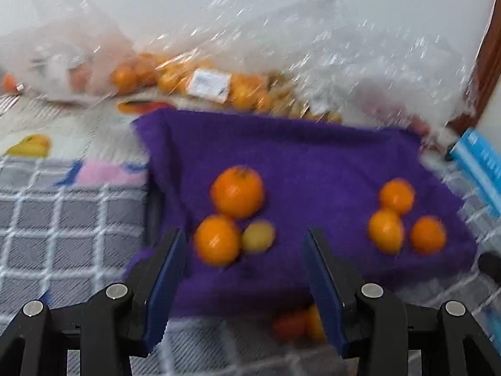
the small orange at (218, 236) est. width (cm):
3.3
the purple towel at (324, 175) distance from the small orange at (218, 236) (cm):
16.8
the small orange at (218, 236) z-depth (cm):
20.0
